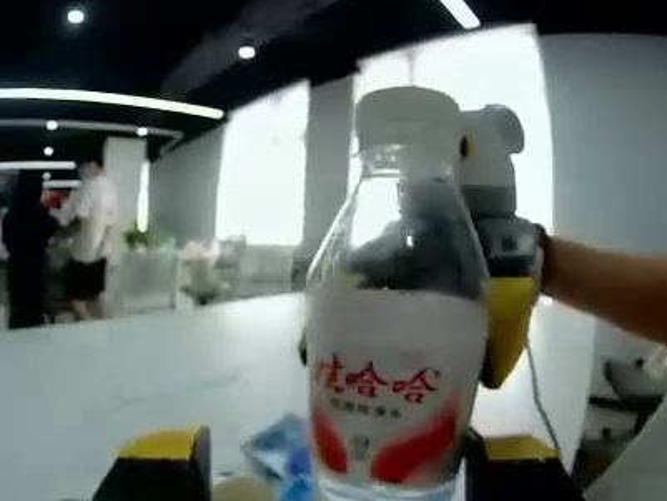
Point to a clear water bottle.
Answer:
(396, 340)

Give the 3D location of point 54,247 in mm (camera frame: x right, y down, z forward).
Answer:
(-2090, -78, 2042)

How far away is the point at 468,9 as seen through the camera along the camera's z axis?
1.871m

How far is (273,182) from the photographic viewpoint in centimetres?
384.5

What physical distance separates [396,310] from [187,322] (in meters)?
1.029

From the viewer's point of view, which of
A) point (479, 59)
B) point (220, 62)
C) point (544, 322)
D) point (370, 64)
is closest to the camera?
point (544, 322)

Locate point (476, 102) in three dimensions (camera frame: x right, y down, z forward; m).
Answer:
(1.054, -1.120, 2.321)

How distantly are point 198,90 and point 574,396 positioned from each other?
4669 mm

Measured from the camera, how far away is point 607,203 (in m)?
1.751

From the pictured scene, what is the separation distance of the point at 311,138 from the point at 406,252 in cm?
353.5

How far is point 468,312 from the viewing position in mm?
82

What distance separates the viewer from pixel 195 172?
5028 mm

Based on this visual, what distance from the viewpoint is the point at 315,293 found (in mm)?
93

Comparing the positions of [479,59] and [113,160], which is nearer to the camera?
[479,59]

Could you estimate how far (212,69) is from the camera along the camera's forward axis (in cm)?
346.6

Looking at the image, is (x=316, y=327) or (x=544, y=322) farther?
(x=544, y=322)

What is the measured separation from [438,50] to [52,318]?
378.8 centimetres

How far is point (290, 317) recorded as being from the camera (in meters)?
1.112
